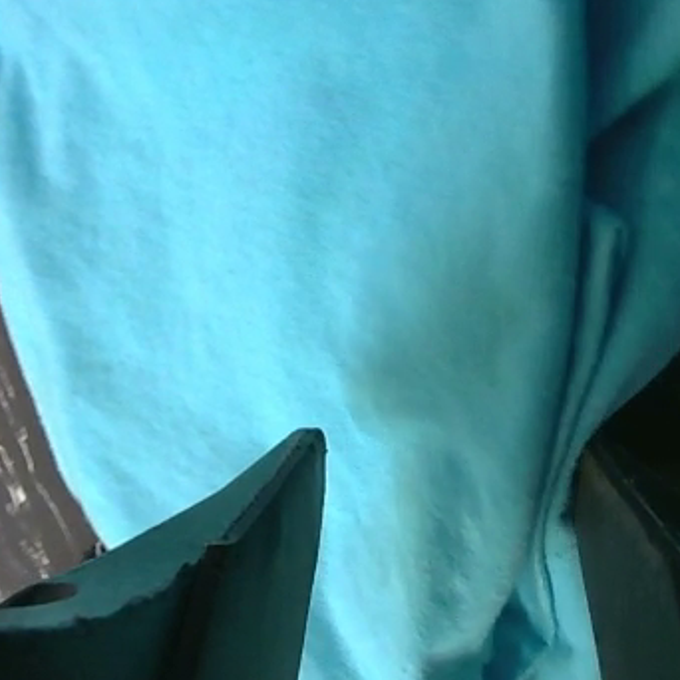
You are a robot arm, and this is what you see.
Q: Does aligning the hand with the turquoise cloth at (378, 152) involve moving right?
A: No
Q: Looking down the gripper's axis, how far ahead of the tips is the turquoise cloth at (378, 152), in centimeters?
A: 2.7 cm
